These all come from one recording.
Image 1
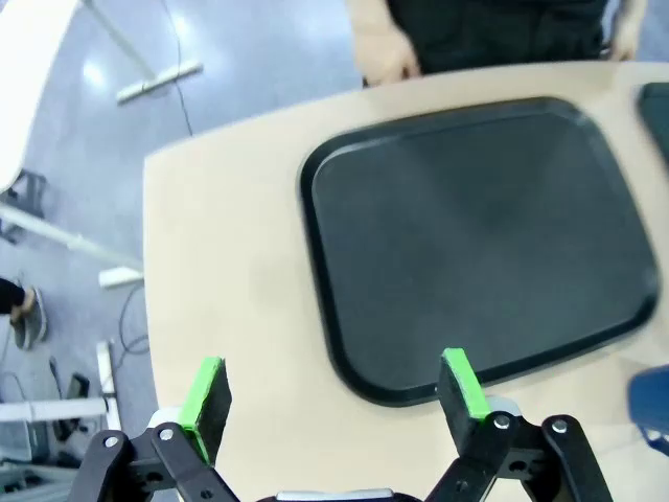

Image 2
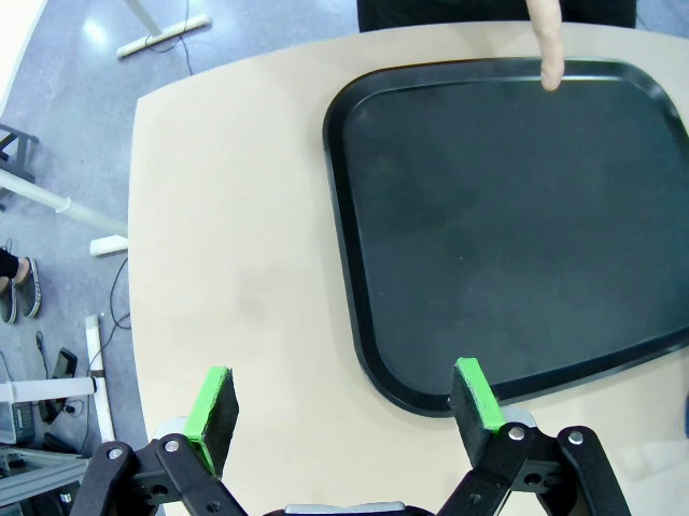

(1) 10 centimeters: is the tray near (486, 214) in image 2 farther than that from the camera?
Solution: yep
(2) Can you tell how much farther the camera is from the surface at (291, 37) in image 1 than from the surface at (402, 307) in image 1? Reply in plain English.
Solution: The front-to-back separation from the surface at (402, 307) in image 1 back to the surface at (291, 37) in image 1 is 122.1 centimeters.
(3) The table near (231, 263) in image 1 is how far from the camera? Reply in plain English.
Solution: Looking through the camera, the table near (231, 263) in image 1 is about 36.4 centimeters away.
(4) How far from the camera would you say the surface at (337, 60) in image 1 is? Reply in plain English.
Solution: From where the picture was taken, the surface at (337, 60) in image 1 is about 146.8 centimeters away.
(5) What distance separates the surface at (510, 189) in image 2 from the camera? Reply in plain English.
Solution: The surface at (510, 189) in image 2 appears at a camera distance of 27.2 centimeters.
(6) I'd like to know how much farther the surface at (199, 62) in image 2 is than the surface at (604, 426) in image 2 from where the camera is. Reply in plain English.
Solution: Depth-wise, the surface at (199, 62) in image 2 exceeds the surface at (604, 426) in image 2 by 115.9 centimeters.
